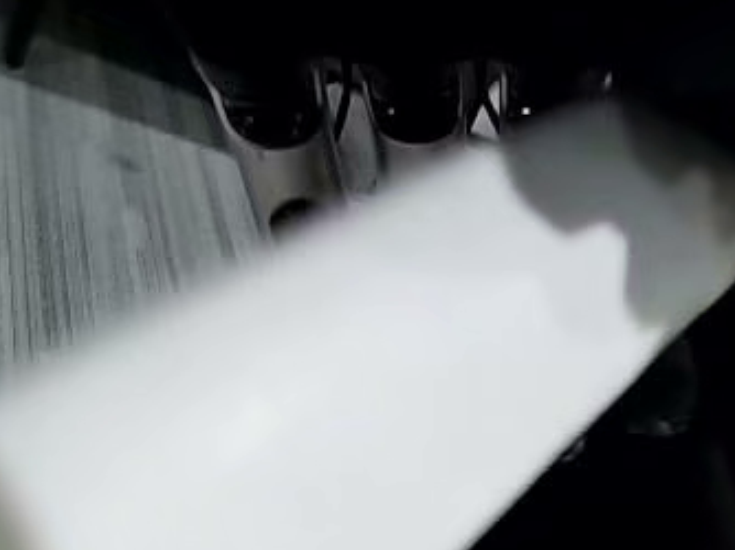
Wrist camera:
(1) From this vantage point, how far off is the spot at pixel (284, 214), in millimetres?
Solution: It's 114 mm away.
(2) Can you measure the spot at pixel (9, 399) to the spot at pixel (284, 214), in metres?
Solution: Roughly 0.066 m.
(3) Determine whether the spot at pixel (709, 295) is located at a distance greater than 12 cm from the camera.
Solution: no
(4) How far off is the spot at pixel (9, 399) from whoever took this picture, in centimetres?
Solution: Roughly 5.1 cm.
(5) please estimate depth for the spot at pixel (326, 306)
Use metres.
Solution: Estimated at 0.056 m.
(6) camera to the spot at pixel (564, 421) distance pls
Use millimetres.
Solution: Its depth is about 58 mm.
